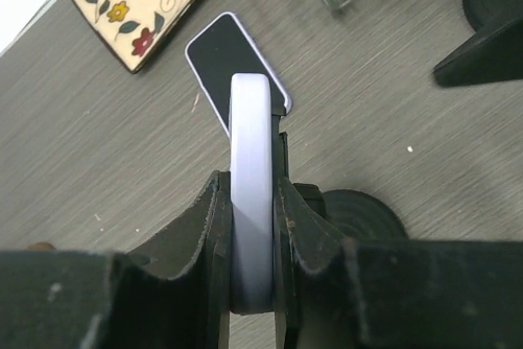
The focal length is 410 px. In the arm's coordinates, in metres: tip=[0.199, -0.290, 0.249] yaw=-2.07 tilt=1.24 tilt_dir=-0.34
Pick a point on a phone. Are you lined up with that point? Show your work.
Phone: pixel (251, 122)
Going straight down, the gripper lands at: (367, 232)
Error right in the image ≈ 0.010 m (measured parallel to the ground, though from here the point appears left of the landing spot)
Error up in the image ≈ 0.015 m
Image right, in the arm's axes = (cos(yaw), sin(yaw)) = (cos(-2.07), sin(-2.07)) = (-0.479, -0.878)
Image up, in the arm's axes = (-sin(yaw), cos(yaw)) = (0.878, -0.479)
Move = error right × image right + error up × image up = 0.010 × (-0.479, -0.878) + 0.015 × (0.878, -0.479) = (0.008, -0.016) m
Target = tip + move = (0.199, -0.290) + (0.008, -0.016) = (0.207, -0.306) m
Distance to move = √(0.008² + (-0.016)²) = 0.018 m
Lined up (within 0.02 m)? 0.018 < 0.02, so yes
